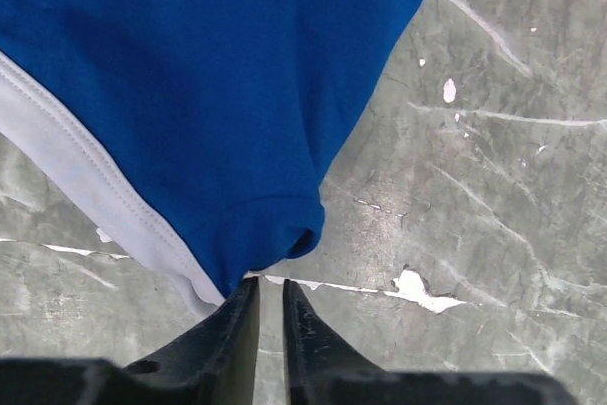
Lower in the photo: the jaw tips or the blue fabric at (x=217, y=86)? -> the jaw tips
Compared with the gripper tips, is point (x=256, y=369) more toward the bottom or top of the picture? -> bottom
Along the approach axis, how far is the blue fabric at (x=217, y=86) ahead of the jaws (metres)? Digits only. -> 0.05
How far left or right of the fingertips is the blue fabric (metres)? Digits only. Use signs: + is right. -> -0.02
